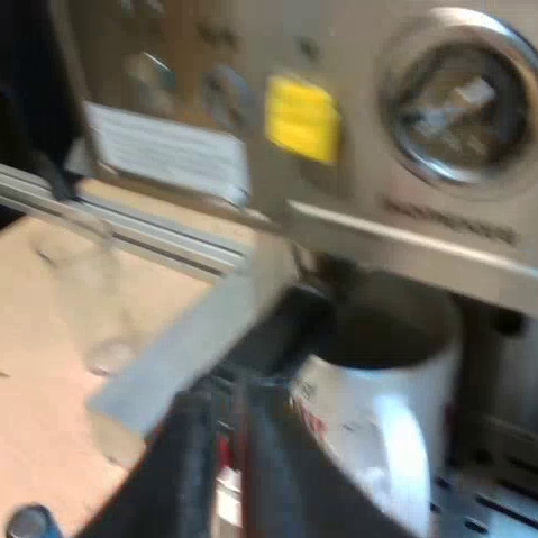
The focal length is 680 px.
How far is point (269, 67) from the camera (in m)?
0.207
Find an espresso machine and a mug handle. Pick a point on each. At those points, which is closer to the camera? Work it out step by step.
Espresso machine: pixel (386, 137), depth: about 19.7 cm
Mug handle: pixel (409, 476), depth: about 26.8 cm
Compare the depths: 19.7 < 26.8
Answer: espresso machine
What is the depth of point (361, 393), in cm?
29.8
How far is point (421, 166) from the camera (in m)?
0.196
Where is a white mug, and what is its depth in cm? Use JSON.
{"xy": [372, 393], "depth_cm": 29.6}
